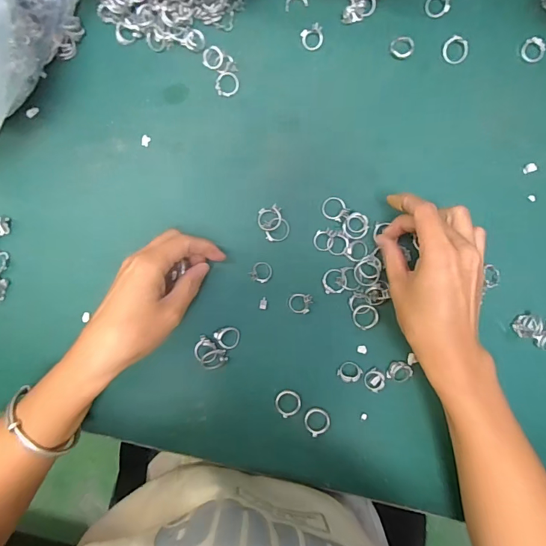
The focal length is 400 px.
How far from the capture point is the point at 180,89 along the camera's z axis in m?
0.357

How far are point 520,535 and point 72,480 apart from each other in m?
1.107

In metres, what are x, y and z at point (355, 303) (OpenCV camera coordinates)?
(0.073, 0.027, 0.356)

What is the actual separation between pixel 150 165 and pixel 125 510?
31.7 centimetres

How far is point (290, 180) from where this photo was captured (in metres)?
0.358

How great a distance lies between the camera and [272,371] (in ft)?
1.159

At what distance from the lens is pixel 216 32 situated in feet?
1.164

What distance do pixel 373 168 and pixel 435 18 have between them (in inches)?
5.77

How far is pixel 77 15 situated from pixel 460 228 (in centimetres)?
37.3

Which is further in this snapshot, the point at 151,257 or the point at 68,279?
the point at 68,279

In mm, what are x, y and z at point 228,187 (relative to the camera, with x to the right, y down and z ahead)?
(-40, -77, 356)

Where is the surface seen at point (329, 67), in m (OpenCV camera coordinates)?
(0.051, -0.186, 0.362)

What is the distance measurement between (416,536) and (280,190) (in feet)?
1.602

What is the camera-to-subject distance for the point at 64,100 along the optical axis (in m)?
0.357

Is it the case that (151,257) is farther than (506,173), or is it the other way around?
(506,173)

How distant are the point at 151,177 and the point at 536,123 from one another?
357mm

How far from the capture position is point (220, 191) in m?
0.356

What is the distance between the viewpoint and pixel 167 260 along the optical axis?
288 mm

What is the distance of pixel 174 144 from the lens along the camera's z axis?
1.164 ft

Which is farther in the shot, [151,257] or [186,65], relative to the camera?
[186,65]

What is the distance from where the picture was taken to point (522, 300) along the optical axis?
1.208 feet
